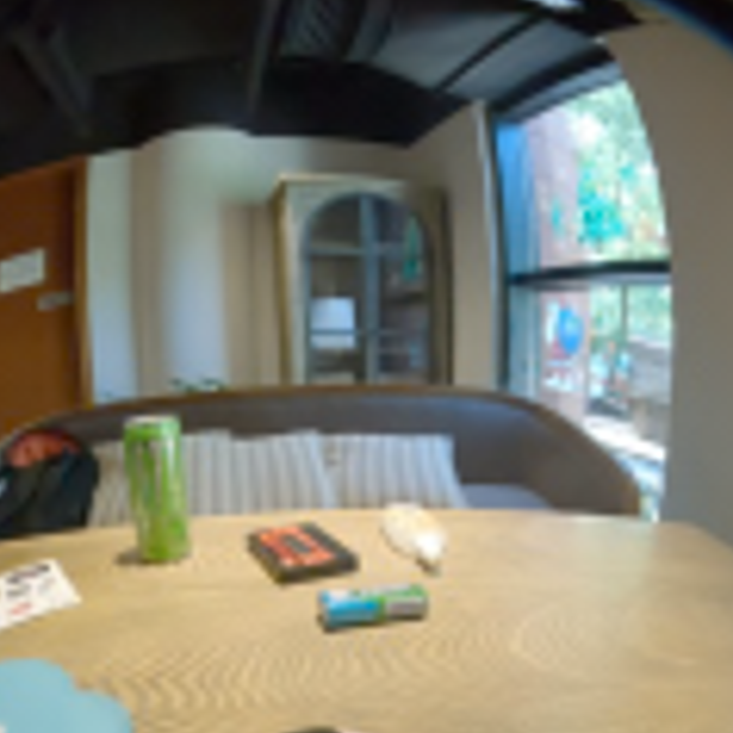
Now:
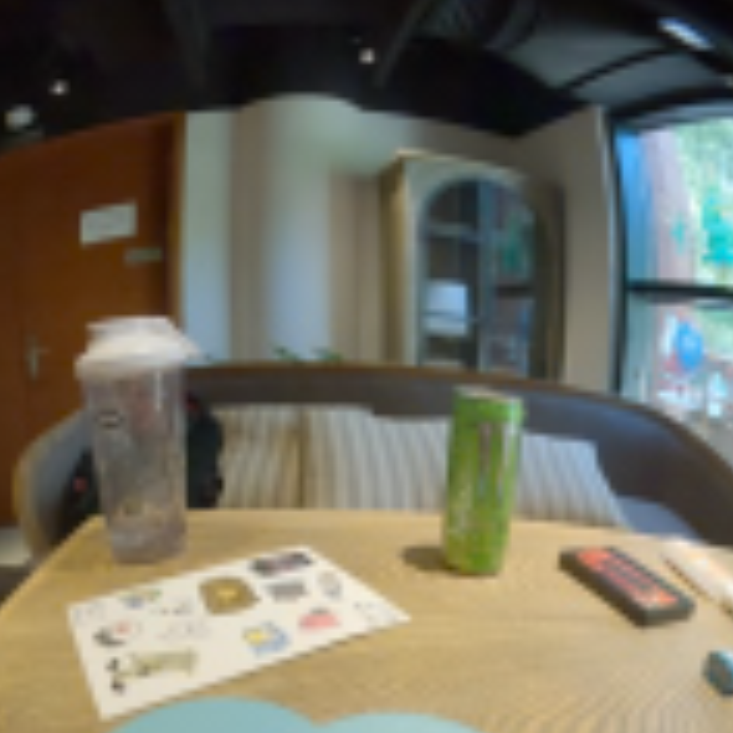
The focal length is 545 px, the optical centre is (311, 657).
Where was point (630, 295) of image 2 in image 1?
[512, 287]
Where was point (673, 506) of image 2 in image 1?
[531, 485]
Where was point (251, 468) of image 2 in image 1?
[119, 497]
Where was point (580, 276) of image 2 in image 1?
[465, 275]
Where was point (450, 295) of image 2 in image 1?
[336, 310]
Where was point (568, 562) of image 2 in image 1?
[253, 542]
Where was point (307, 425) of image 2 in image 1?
hidden
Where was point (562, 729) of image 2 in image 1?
[126, 663]
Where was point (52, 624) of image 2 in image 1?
out of view
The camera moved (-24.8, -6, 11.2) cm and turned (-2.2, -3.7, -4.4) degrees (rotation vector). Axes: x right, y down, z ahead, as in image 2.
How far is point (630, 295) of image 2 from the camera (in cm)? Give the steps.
Match in image 1: (512, 287)
Lens distortion: too large to triangulate
Estimated depth ≈ 163.2 cm
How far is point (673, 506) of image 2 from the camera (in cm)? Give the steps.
Match in image 1: (531, 485)
Lens distortion: too large to triangulate
Estimated depth ≈ 123.5 cm
